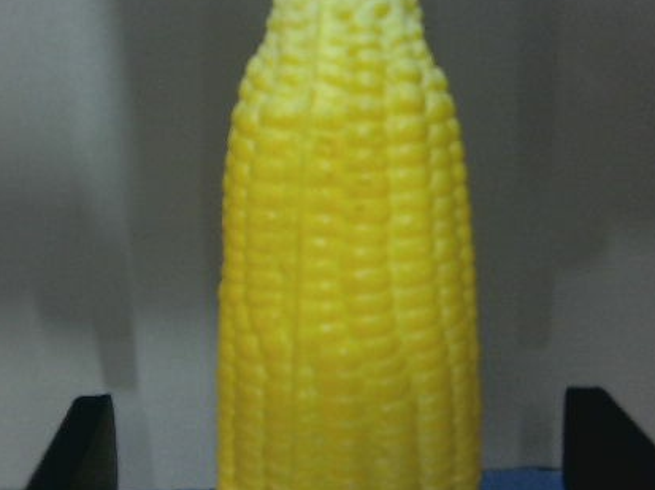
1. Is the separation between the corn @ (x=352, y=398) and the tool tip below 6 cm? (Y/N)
Y
